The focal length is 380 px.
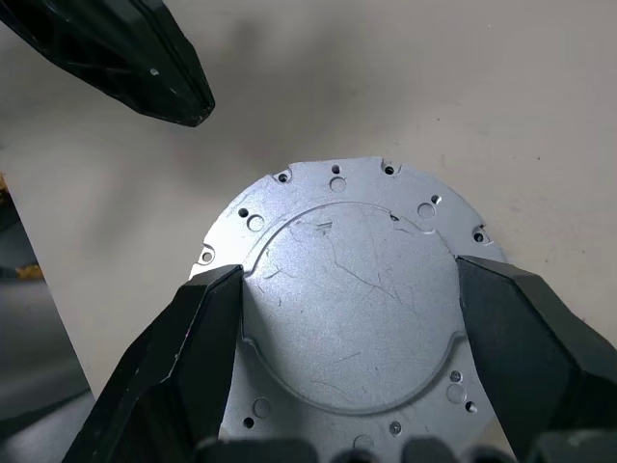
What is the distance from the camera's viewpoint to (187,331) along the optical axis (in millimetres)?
66

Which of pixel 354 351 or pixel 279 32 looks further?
pixel 279 32

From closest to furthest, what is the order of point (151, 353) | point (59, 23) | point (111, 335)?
point (151, 353)
point (59, 23)
point (111, 335)

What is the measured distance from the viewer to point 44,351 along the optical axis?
0.13 metres

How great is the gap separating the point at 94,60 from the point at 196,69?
24 millimetres

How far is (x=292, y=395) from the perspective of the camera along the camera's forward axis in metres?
0.09

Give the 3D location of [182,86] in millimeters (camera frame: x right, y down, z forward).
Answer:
(-31, -36, 95)

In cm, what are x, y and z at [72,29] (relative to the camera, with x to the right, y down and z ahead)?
(-5.3, -4.6, 8.6)

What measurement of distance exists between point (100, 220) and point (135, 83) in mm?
61

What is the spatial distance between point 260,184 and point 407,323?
0.05 meters

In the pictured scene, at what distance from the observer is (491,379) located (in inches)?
3.23

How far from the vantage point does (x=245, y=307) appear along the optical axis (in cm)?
9.7

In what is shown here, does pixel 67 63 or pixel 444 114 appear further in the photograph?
pixel 444 114

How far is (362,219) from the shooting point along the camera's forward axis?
0.10 meters

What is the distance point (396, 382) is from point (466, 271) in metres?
0.03

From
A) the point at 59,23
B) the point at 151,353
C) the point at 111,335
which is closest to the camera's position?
the point at 151,353

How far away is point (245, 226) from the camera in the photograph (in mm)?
102

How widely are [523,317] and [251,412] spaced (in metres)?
0.06

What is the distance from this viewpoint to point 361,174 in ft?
0.34

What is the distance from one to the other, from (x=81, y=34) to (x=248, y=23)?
7.7cm

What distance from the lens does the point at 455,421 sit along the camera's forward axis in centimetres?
8.8

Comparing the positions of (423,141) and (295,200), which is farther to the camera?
(423,141)

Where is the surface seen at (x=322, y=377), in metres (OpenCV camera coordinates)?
(0.004, 0.034, 0.090)
